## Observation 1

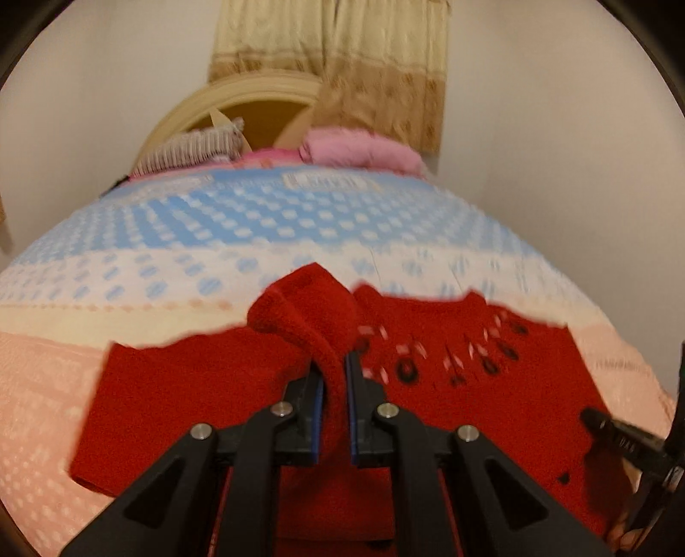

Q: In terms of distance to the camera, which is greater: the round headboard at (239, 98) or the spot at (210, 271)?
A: round headboard at (239, 98)
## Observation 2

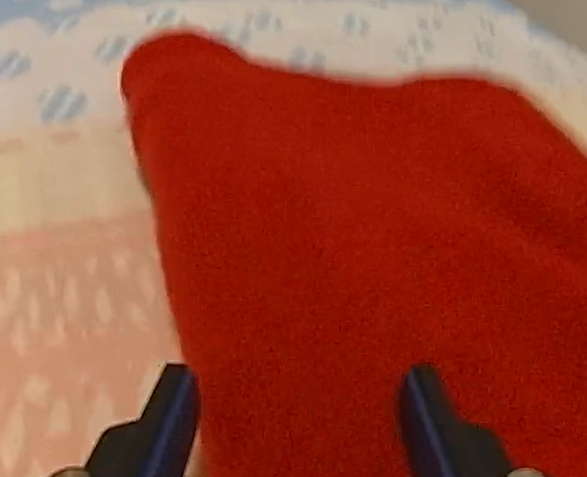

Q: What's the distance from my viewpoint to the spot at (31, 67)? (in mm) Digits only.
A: 294
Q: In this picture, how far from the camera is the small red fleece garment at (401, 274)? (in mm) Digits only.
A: 169
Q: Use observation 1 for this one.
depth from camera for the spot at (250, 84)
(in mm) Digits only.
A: 1017
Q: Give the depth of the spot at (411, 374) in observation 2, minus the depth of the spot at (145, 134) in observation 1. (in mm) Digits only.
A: -909
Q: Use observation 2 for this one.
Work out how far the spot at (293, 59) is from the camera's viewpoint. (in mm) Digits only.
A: 340
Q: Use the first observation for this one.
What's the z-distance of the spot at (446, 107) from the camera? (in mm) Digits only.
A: 1241
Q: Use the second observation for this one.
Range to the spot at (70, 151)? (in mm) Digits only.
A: 243
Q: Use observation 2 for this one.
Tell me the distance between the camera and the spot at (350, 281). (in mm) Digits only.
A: 164
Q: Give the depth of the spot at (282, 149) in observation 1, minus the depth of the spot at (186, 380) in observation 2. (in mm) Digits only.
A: 1147
